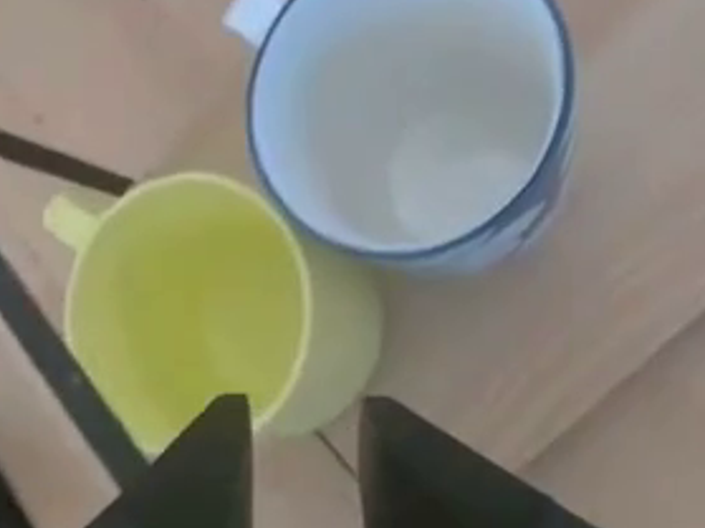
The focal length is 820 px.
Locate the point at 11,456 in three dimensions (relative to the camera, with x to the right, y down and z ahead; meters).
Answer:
(-0.184, 0.103, 0.415)

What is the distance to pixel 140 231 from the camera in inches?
10.29

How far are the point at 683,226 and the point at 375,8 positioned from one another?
0.441 feet

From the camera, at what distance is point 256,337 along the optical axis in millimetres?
299

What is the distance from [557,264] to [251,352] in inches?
4.48

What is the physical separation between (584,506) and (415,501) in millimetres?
262

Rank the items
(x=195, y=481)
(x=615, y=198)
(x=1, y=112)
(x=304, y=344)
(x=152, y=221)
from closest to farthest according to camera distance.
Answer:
(x=195, y=481) < (x=304, y=344) < (x=152, y=221) < (x=615, y=198) < (x=1, y=112)

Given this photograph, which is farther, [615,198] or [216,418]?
[615,198]

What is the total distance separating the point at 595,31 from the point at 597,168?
0.050m

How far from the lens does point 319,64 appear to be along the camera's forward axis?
0.236m

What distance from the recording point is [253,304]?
0.979 feet

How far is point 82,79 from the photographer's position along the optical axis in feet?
1.426

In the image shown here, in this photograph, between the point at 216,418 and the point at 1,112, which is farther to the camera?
the point at 1,112

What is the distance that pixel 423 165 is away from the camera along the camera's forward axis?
1.025 feet

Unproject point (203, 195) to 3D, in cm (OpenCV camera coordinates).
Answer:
(-4.8, -2.2, 25.7)

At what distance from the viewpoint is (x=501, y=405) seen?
0.985 ft

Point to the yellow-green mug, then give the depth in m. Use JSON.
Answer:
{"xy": [188, 314], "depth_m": 0.282}

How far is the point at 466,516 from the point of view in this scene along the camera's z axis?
0.240 feet
